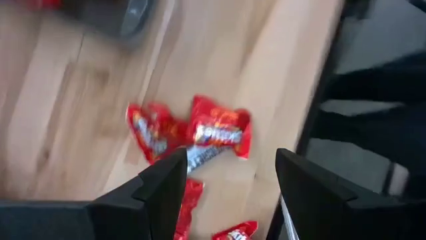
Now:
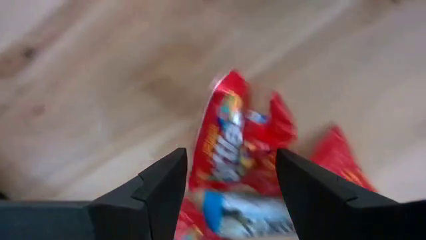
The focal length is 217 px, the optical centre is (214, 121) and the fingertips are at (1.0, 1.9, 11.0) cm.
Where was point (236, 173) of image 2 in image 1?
[162, 143]
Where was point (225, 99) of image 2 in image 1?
[134, 117]
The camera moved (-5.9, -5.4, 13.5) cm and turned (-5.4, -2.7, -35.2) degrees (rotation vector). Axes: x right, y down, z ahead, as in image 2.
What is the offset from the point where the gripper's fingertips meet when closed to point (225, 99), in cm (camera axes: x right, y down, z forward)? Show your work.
Same point in image 1: (134, 117)
Lens distortion: small
With the camera's turn undone = (134, 117) rotated by (5.4, 2.7, 35.2) degrees = (167, 55)
Disparity in x = 167 - 225 = -58 px
Pixels from centre = 167 - 214 = -47 px
Depth = (focal length * move right - pixels from centre * move ahead) / disparity = (217 * (-5.9) - (-47) * 13.5) / (-58) = (-1280.3 - (-634.5)) / (-58) = -645.8 / (-58) = 11.1 cm
Right of the camera = (x - centre x) * depth / focal length = (225 - 214) * 11.1 / 217 = 0.6 cm
Down from the camera = (y - centre y) * depth / focal length = (99 - 121) * 11.1 / 217 = -1.1 cm
From the fingertips = (right, down, depth) - fingertips = (0.6, -1.1, 11.1) - (1.0, 1.9, 11.0) = (-0.4, -3.0, 0.1) cm
Between the fingers? no
